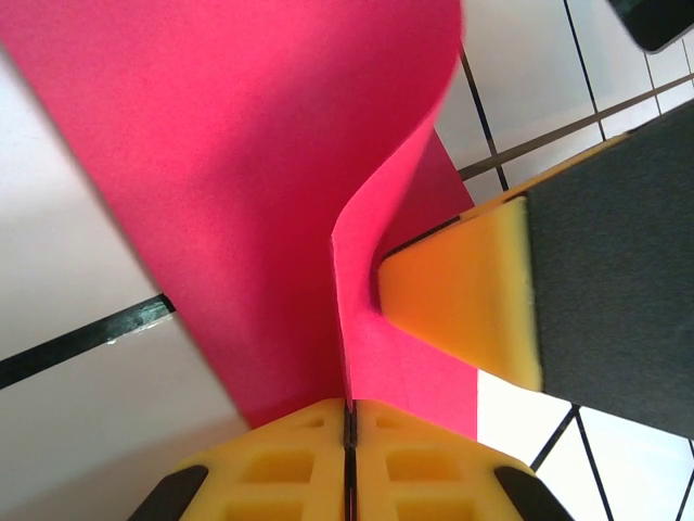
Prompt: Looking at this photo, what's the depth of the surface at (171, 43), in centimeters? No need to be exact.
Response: ~8 centimeters

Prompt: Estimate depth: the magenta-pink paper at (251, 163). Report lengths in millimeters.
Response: ~90 millimeters

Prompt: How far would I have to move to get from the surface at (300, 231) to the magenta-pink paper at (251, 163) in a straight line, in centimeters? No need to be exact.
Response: ~2 centimeters

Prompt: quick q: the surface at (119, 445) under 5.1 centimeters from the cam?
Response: no

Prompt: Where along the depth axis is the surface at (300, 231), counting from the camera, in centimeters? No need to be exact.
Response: ~10 centimeters

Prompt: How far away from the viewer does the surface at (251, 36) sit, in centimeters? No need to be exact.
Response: ~9 centimeters

